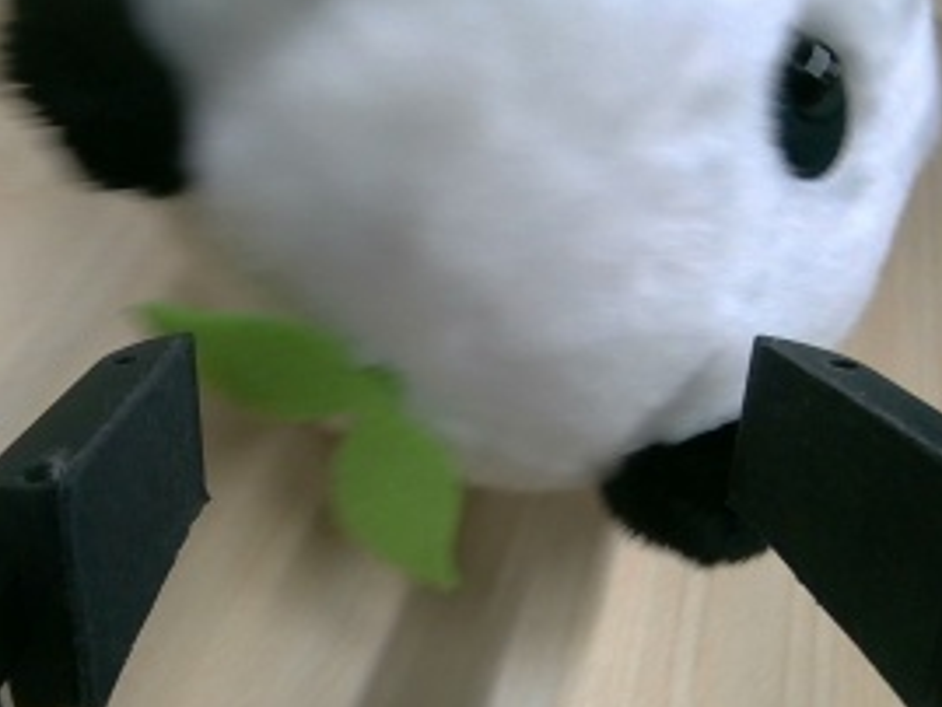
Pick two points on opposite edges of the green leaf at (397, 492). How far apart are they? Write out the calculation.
Physical span ≈ 2.1 cm
Edges: (392, 561), (404, 415)
Span in the image = √((404 - 392)² + (561 - 415)²) = 146 px
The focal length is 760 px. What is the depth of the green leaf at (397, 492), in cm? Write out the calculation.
Distance = focal length × physical span / span in the image = 760 × 2.1 / 146 = 10.9 cm
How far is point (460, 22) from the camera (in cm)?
8.5
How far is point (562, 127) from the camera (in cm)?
8.8
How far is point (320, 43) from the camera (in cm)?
8.6
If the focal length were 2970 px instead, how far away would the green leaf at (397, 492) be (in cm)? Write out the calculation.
Distance = focal length × physical span / span in the image = 2970 × 2.1 / 146 = 42.7 cm
